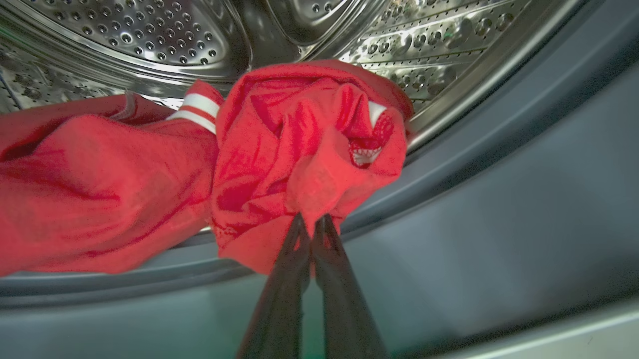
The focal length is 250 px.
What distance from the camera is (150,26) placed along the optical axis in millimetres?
297

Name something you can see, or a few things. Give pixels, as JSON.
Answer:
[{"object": "grey rubber ring", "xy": [474, 164]}, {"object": "red clothes", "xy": [305, 149]}]

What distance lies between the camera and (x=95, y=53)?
0.293m

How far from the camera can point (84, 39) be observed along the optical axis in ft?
0.920

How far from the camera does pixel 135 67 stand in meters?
0.318

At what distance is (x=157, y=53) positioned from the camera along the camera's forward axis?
1.040 feet
